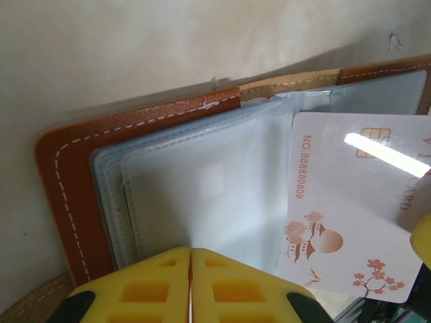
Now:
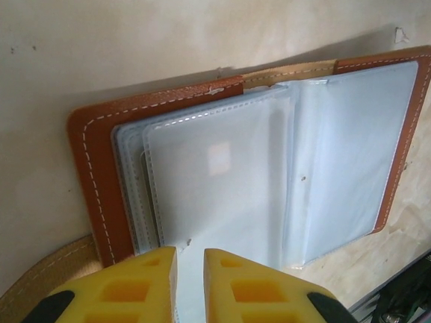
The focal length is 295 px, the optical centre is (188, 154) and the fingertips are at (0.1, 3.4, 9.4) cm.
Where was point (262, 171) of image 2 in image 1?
[258, 193]
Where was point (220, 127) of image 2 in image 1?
[212, 147]
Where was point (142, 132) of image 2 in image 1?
[124, 156]
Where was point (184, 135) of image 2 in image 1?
[173, 157]
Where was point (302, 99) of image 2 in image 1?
[301, 113]
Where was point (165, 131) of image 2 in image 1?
[151, 155]
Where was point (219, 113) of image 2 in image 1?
[211, 132]
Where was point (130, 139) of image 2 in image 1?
[110, 165]
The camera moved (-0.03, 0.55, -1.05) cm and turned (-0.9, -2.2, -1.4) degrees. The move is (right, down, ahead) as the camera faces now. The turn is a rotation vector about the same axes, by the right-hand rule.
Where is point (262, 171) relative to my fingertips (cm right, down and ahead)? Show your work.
Same point in image 1: (258, 193)
Lens distortion: small
Without the rotation = (258, 193) rotated by (0.9, 2.2, 1.4) degrees = (269, 191)
Disparity in y = 191 - 171 = 20 px
Pixels from centre = 191 - 154 = 37 px
Depth = (focal length · move down - pixels from centre · move ahead) / disparity = (295 · 0.55 - 37 · (-1.05)) / 20 = (162.25 - (-38.85)) / 20 = 201.1 / 20 = 10.1 cm
Right of the camera = (x - centre x) · depth / focal length = (262 - 188) · 10.1 / 295 = 2.5 cm
Down from the camera = (y - centre y) · depth / focal length = (171 - 154) · 10.1 / 295 = 0.6 cm
From the fingertips = (right, down, depth) - fingertips = (2.5, 0.6, 10.1) - (0.1, 3.4, 9.4) = (2.4, -2.8, 0.7) cm
Between the fingers? no
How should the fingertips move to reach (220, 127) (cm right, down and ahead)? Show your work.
Same point in image 1: (212, 147)
Lens distortion: small
Without the rotation = (212, 147) rotated by (0.9, 2.2, 1.4) degrees = (224, 143)
Disparity in y = 143 - 127 = 16 px
Pixels from centre = 143 - 154 = -11 px
Depth = (focal length · move down - pixels from centre · move ahead) / disparity = (295 · 0.55 - (-11) · (-1.05)) / 16 = (162.25 - 11.55) / 16 = 150.7 / 16 = 9.4 cm
Right of the camera = (x - centre x) · depth / focal length = (220 - 188) · 9.4 / 295 = 1.0 cm
Down from the camera = (y - centre y) · depth / focal length = (127 - 154) · 9.4 / 295 = -0.9 cm
From the fingertips = (right, down, depth) - fingertips = (1.0, -0.9, 9.4) - (0.1, 3.4, 9.4) = (0.9, -4.3, 0.0) cm
Between the fingers? no
